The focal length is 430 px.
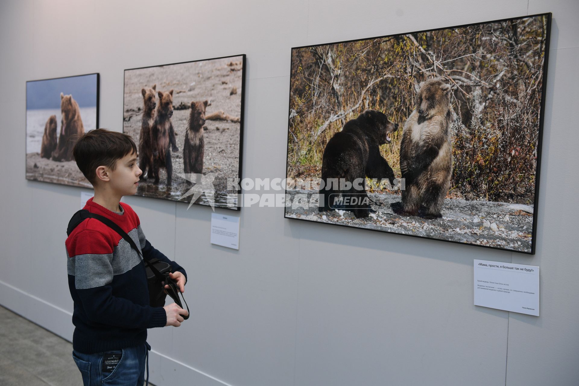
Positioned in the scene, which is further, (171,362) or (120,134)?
(171,362)

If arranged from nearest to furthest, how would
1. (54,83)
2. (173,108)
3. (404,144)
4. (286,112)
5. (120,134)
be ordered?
(120,134), (404,144), (286,112), (173,108), (54,83)

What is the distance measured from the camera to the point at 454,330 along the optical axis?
1.89 meters

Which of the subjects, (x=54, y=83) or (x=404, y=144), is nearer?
(x=404, y=144)

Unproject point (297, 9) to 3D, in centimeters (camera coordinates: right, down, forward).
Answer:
(5, -101, 236)

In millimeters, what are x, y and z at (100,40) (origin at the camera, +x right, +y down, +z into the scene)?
(-1571, -1270, 3545)

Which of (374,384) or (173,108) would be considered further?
(173,108)

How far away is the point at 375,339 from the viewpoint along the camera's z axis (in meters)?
2.12

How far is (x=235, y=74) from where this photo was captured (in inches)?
103

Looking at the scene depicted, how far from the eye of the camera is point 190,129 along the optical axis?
9.30 ft

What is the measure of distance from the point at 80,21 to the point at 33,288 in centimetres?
259

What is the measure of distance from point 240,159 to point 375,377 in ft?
4.66

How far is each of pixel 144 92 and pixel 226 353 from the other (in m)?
1.93

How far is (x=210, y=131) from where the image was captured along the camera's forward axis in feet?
8.98

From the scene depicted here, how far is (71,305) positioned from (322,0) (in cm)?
331

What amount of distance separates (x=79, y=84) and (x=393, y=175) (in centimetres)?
297

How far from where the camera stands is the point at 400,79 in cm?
196

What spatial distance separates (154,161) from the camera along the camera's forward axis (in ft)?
10.1

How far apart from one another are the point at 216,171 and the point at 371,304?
1.27 m

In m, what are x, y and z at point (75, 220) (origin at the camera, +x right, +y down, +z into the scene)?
(-0.78, 0.10, 1.55)

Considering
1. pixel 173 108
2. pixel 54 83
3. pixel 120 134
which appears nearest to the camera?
pixel 120 134

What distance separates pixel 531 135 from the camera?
5.43 ft

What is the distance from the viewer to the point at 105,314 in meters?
1.45
